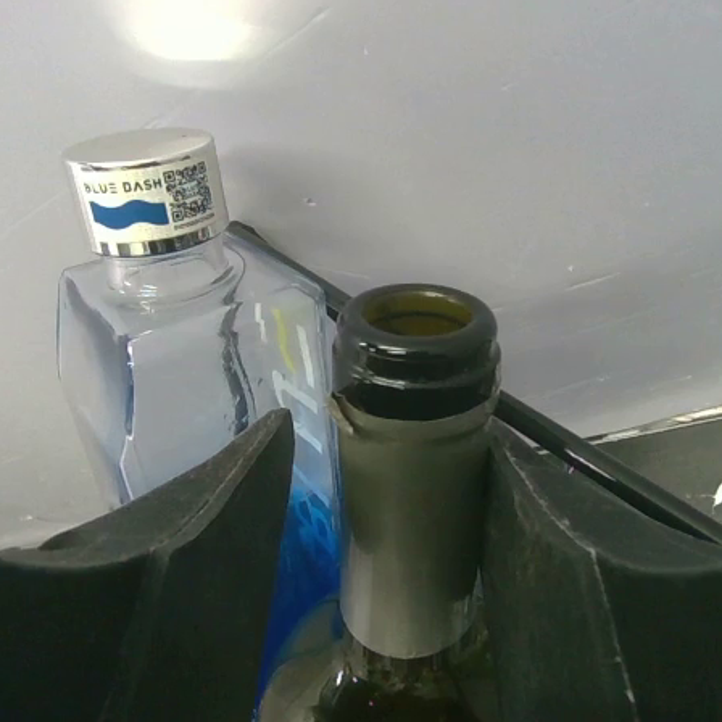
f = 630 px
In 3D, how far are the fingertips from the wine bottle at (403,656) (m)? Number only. 0.049
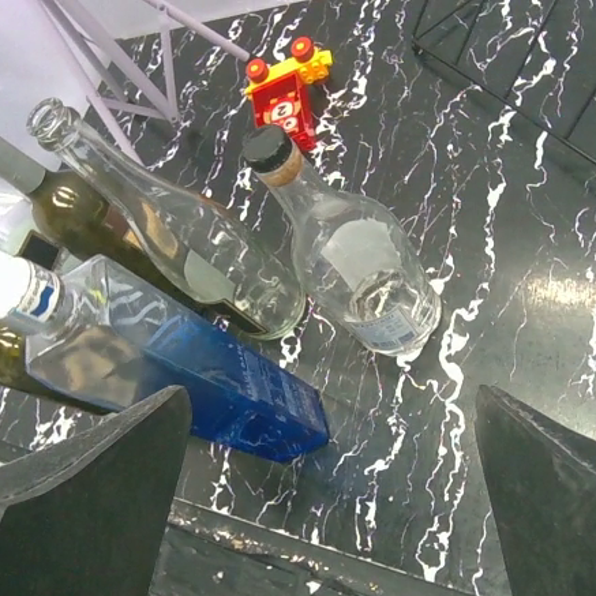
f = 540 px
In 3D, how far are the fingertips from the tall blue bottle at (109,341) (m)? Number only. 0.172
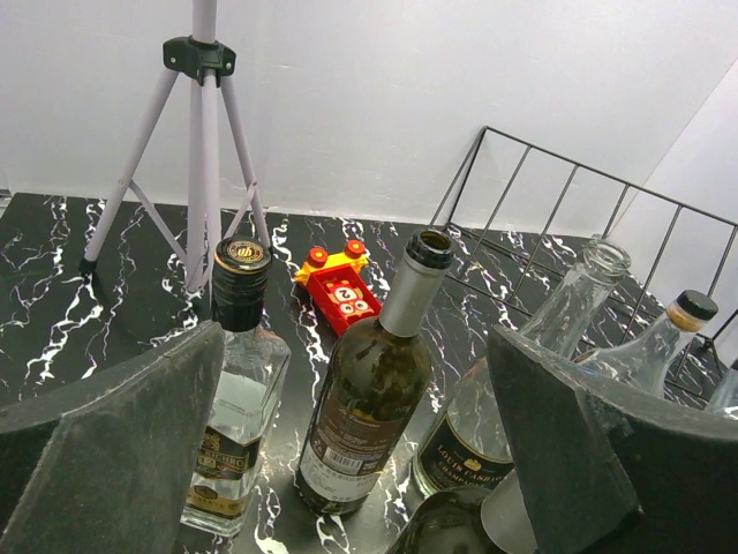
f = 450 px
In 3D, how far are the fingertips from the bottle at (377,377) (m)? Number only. 0.162
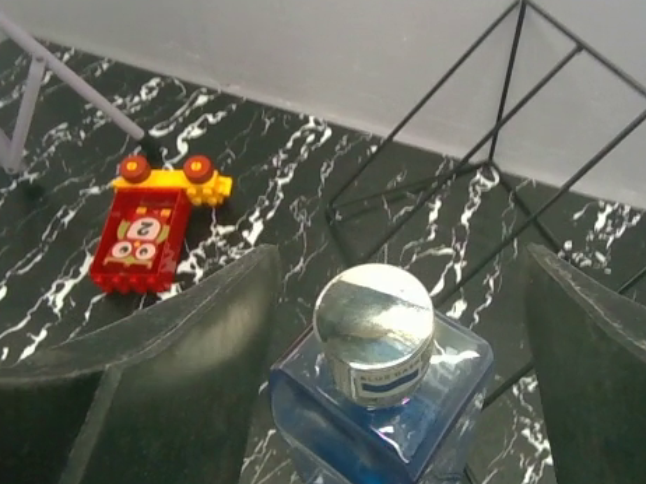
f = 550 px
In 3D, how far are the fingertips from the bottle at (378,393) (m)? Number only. 0.042
